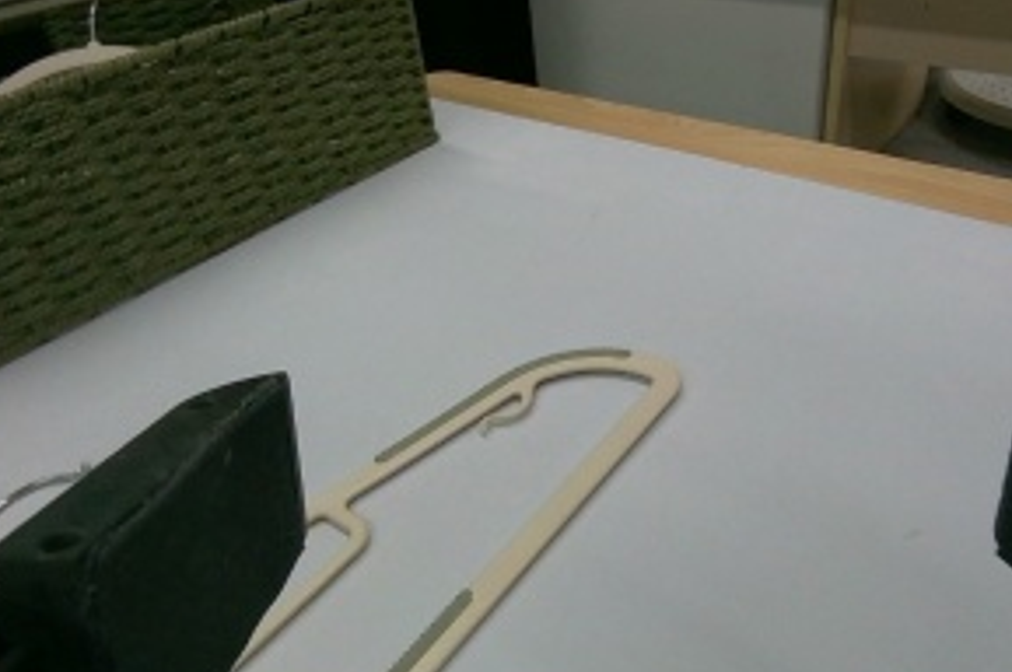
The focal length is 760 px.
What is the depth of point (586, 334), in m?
0.365
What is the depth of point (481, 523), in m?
0.281
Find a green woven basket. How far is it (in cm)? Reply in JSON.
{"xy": [33, 204], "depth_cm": 38.0}
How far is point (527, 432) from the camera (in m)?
0.316
